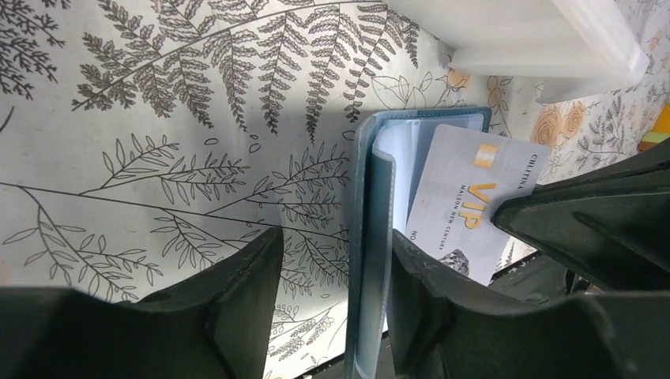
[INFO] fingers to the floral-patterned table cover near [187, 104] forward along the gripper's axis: 0.017 meters
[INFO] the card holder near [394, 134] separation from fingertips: 0.056 meters
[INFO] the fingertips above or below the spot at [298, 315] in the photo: above
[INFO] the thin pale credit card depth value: 0.163 meters
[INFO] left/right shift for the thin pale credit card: 0.072 meters right
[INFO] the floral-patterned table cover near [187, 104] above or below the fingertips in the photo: above
